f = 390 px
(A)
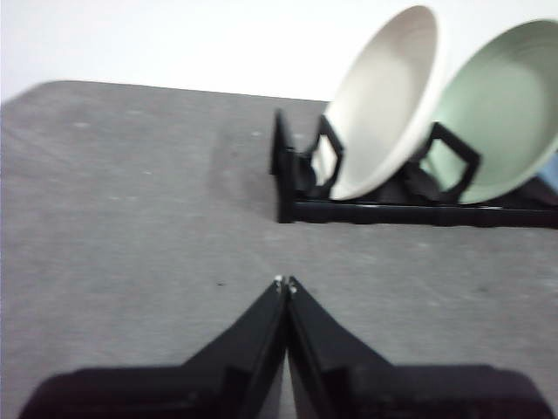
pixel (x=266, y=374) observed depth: 92 mm.
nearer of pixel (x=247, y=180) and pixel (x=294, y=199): Pixel (x=294, y=199).
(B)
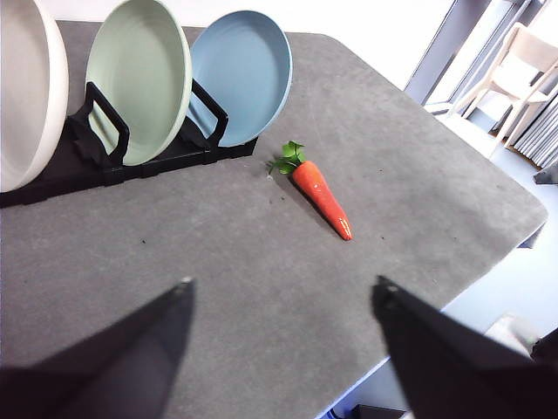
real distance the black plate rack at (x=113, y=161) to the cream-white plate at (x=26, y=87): 117 mm.
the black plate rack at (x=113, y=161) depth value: 488 mm.
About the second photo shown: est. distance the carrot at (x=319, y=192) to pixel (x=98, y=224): 296 mm.
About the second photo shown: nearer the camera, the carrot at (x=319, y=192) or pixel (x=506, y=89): The carrot at (x=319, y=192).
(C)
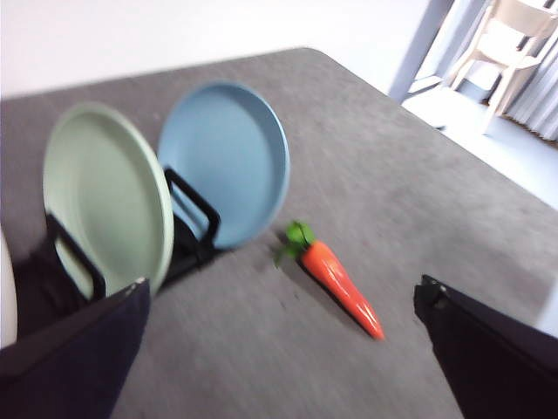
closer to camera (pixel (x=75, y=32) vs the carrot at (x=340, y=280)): The carrot at (x=340, y=280).
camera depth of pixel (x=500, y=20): 2481 mm.
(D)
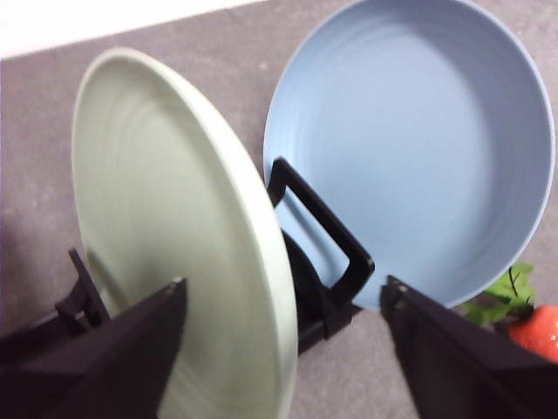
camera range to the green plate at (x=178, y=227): 218 mm.
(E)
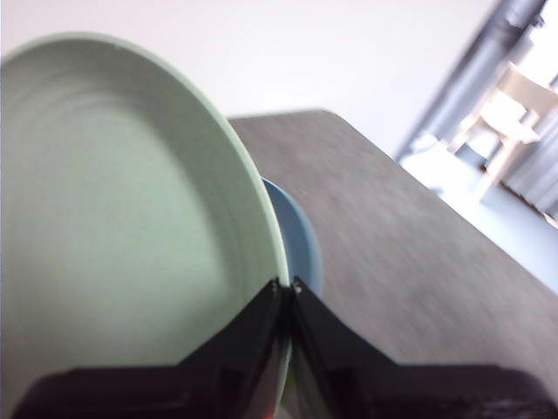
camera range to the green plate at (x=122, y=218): 169 mm.
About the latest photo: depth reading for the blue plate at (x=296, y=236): 357 mm.
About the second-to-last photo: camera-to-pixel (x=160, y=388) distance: 110 mm.
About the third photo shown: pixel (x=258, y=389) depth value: 415 mm.
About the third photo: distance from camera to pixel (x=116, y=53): 730 mm.
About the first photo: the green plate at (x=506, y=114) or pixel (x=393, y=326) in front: Pixel (x=393, y=326).
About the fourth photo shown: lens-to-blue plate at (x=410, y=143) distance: 268 mm.
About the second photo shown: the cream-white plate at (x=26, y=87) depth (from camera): 416 mm.
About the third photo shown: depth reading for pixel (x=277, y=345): 456 mm.
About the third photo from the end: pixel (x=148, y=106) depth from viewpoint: 719 mm.
